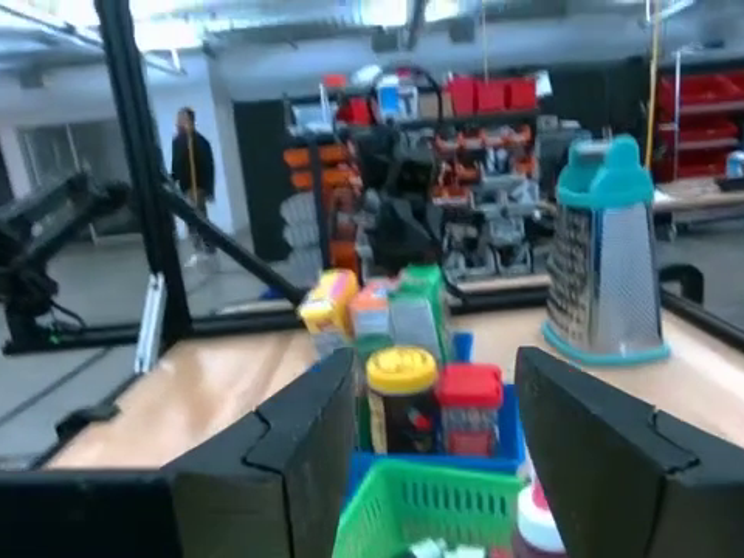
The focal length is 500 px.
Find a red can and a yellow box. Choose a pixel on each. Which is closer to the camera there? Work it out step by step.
Red can: pixel (470, 386), depth ≈ 35.9 cm
Yellow box: pixel (323, 310), depth ≈ 44.9 cm
Compare the depths: 35.9 < 44.9
Answer: red can
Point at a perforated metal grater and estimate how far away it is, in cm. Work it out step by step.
Pixel: (602, 327)
Edge pixels: (587, 141), (608, 363)
Span in the image = sqrt((608 - 587)^2 + (363 - 141)^2) = 223 px
Actual span ≈ 25.3 cm
Distance from the camera = focal length * actual span / span in the image = 500 * 25.3 / 223 = 56.7 cm
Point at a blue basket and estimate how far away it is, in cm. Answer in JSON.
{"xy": [504, 462], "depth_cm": 31.6}
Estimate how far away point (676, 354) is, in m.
0.567
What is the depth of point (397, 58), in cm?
414.6
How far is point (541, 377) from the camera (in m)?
0.091
